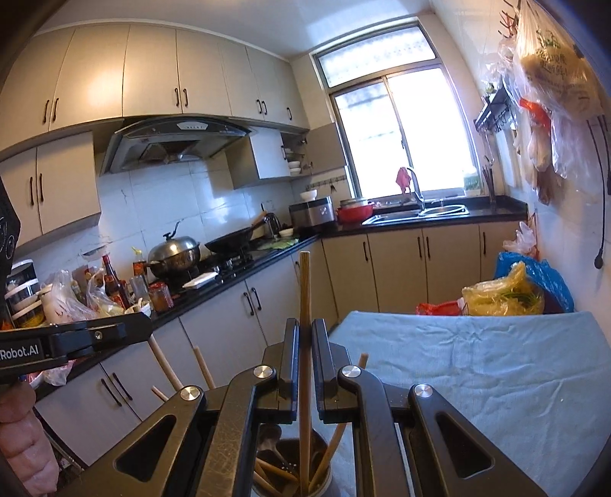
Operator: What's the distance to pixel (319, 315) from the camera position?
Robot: Depth: 5.5 feet.
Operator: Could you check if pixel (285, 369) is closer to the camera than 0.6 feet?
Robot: Yes.
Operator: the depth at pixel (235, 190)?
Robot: Its depth is about 5.8 feet.
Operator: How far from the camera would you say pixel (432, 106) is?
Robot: It's 4.5 feet away.
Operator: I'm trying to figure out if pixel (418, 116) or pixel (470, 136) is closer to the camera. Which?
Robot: Pixel (470, 136) is closest.
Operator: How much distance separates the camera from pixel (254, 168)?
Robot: Close to 5.1 feet.
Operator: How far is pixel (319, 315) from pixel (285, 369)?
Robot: I'd say 5.3 feet.
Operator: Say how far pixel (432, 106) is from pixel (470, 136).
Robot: ~1.3 feet
